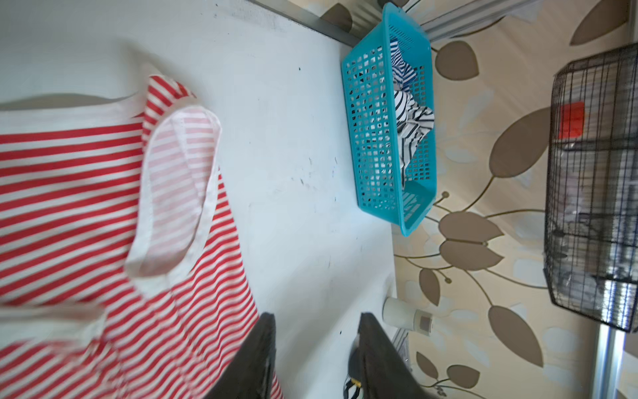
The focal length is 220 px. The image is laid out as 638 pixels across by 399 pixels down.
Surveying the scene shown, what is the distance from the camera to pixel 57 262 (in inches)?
6.07

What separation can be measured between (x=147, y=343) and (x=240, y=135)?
0.21 m

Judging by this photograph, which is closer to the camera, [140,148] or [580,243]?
[140,148]

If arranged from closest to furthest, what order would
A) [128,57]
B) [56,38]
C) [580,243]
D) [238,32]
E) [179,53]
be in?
[56,38], [128,57], [179,53], [238,32], [580,243]

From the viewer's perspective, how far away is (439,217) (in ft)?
1.96

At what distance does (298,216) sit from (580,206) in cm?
43.8

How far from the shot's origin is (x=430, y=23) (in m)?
0.47

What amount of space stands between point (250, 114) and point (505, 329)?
74.9 cm

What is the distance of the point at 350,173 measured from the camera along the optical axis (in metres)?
0.45

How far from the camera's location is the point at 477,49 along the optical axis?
466 millimetres

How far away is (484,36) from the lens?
1.490ft

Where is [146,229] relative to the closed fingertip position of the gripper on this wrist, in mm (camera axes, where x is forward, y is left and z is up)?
(98, 149, 25)

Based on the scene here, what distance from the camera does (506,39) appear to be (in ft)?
1.43

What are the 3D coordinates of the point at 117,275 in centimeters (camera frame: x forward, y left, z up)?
(17.9, 16.1, -5.8)

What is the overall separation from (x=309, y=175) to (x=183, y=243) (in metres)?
0.19

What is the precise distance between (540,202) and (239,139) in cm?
59.6

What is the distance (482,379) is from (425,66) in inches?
31.56

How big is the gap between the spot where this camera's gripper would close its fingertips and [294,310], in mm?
262

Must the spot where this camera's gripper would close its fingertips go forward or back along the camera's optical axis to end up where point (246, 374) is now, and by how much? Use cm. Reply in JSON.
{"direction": "back", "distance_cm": 3.3}

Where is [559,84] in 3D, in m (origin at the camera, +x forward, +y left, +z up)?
(0.365, -0.398, 0.176)

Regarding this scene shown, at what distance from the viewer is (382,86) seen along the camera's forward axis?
1.164 feet

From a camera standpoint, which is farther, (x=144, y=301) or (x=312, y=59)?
(x=312, y=59)

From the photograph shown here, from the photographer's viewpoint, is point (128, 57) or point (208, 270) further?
point (208, 270)

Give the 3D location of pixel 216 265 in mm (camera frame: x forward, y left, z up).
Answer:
(239, 109, -67)

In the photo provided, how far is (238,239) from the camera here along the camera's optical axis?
9.86 inches

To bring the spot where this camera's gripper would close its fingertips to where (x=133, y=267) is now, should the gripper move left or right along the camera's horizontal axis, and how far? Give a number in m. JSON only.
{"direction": "left", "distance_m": 0.156}

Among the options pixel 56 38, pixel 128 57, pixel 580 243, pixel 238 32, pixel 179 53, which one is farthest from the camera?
pixel 580 243
